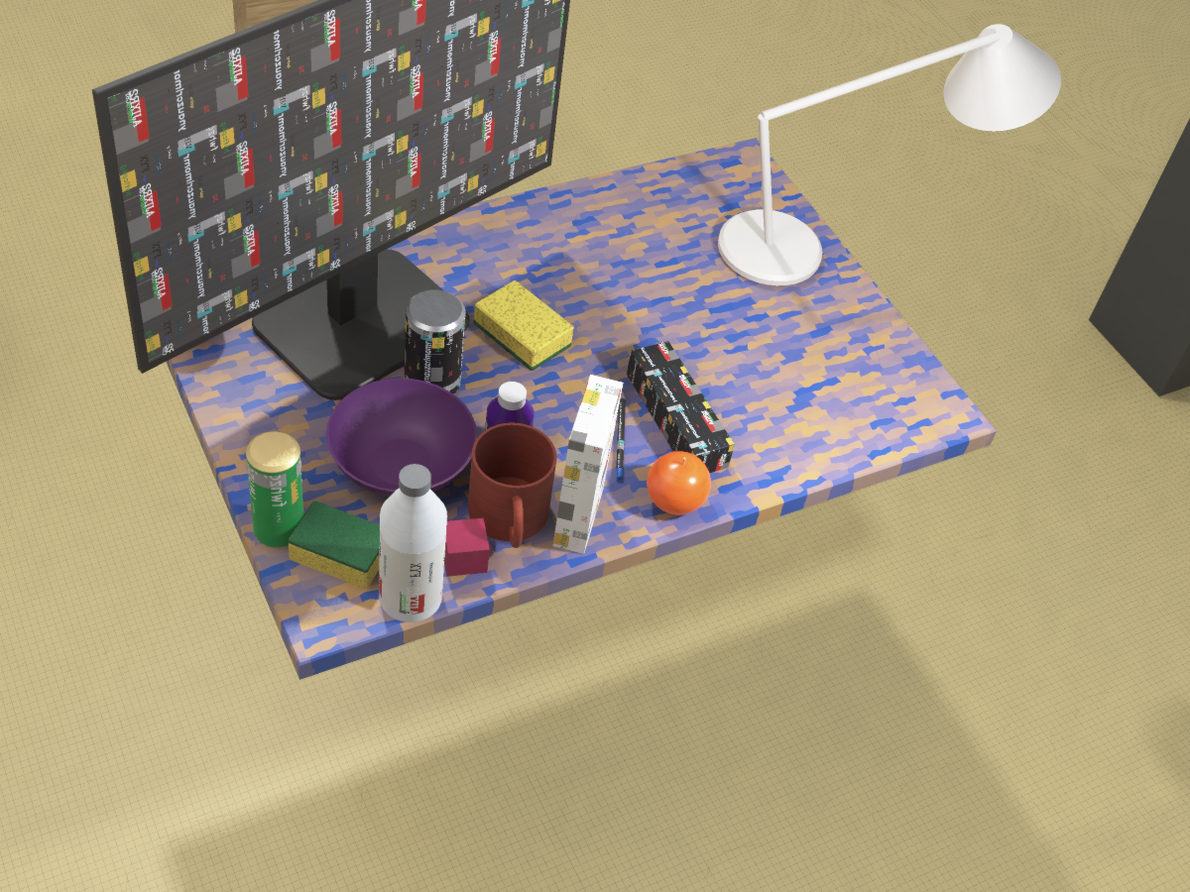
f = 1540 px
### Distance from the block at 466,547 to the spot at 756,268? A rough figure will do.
Around 60 centimeters, point to point.

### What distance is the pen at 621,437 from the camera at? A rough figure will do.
Roughly 176 centimeters.

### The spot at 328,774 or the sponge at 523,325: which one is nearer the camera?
That's the sponge at 523,325.

